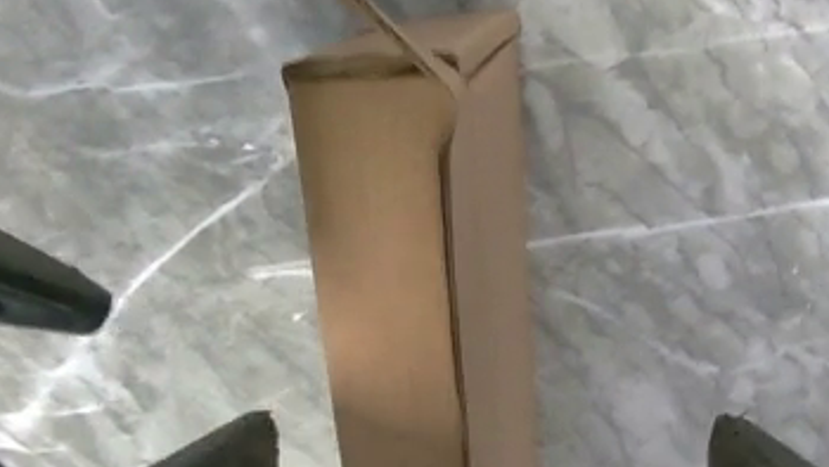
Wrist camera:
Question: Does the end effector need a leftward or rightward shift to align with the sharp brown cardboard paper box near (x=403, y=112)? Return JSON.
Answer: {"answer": "left"}

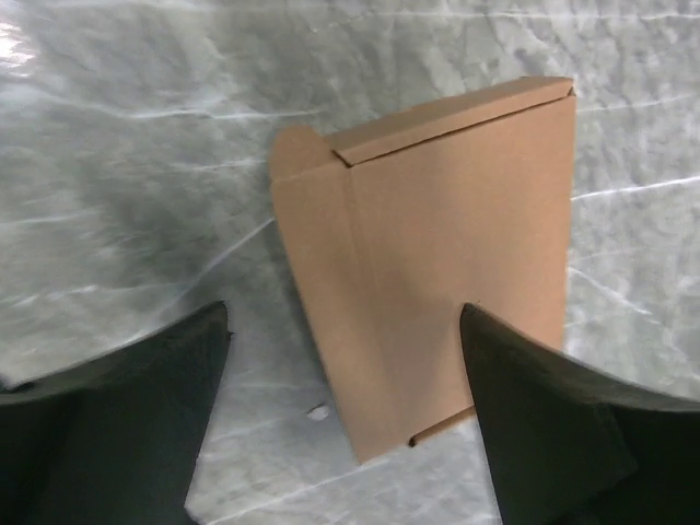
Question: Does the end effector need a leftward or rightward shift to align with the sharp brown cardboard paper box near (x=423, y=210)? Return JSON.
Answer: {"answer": "right"}

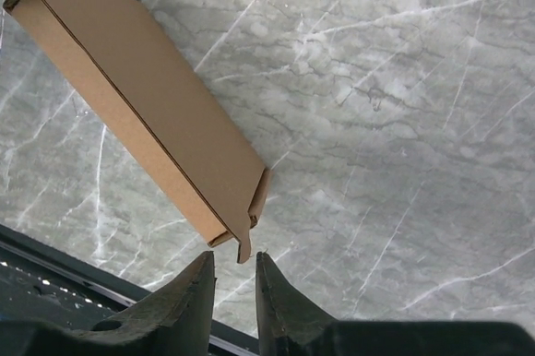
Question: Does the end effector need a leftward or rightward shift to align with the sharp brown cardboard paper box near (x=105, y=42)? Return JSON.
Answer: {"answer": "left"}

